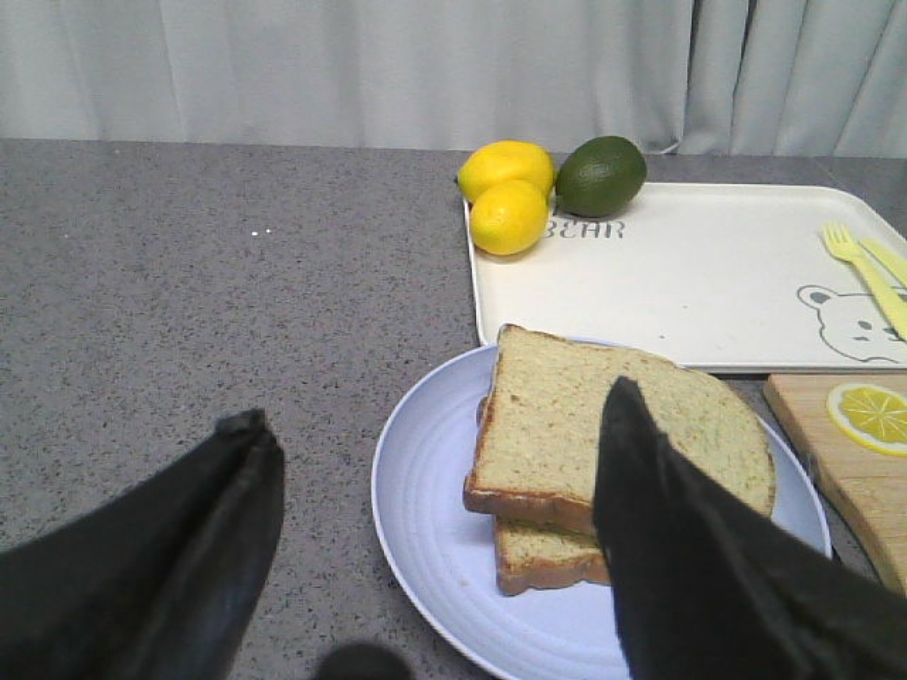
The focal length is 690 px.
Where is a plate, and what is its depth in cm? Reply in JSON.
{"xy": [536, 633], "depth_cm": 31.8}
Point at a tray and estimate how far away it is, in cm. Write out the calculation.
Location: (713, 276)
Opposite edges: (472, 278), (858, 278)
Apparent size = 858 - 472 = 386 px
Real size ~ 31.4 cm
Depth = focal length * real size / apparent size = 690 * 31.4 / 386 = 56.1 cm
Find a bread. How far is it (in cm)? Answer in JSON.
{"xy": [536, 445], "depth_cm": 33.2}
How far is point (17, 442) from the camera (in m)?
0.396
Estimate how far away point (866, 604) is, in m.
0.068
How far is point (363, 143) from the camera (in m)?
0.737
